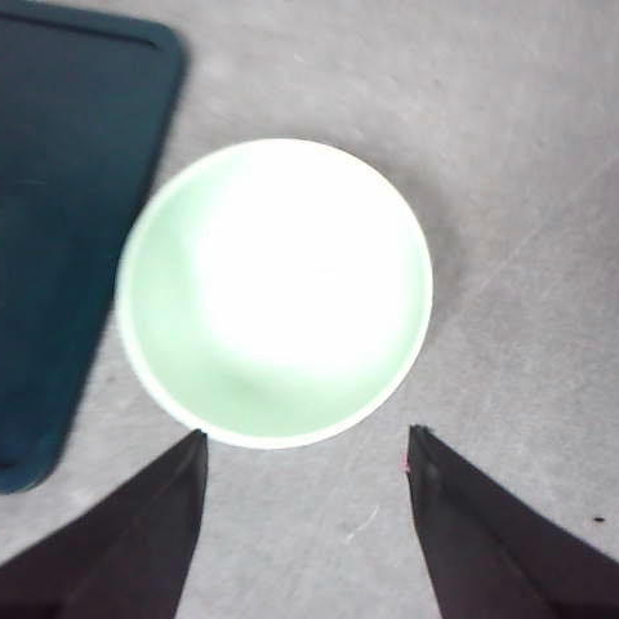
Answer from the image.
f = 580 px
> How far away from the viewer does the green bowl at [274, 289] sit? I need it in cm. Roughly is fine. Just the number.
31
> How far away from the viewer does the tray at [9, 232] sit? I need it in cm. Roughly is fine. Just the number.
32
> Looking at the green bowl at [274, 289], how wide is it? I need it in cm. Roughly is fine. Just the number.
14
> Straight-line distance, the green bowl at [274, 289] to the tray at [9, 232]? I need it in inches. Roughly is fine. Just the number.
6
